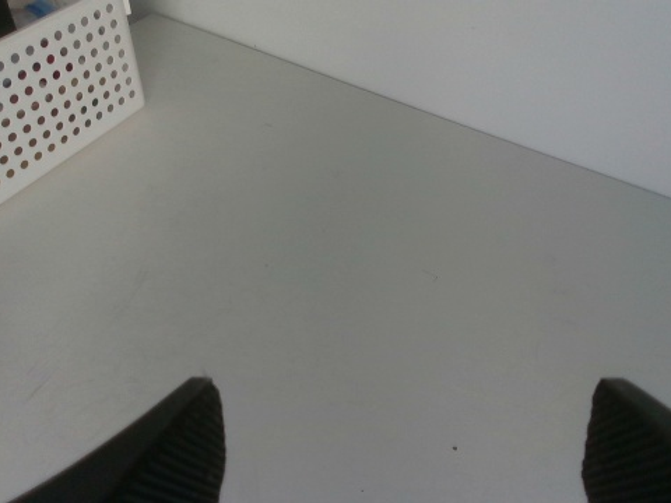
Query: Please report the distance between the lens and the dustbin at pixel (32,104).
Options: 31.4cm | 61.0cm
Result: 61.0cm
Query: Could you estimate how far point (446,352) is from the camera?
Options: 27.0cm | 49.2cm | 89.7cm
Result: 49.2cm
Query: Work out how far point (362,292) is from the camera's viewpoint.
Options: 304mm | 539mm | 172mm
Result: 539mm
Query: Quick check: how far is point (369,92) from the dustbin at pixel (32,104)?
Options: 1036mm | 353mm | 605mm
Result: 353mm
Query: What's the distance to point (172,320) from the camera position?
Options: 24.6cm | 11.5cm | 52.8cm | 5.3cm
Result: 52.8cm
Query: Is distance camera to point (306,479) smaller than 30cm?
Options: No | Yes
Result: No
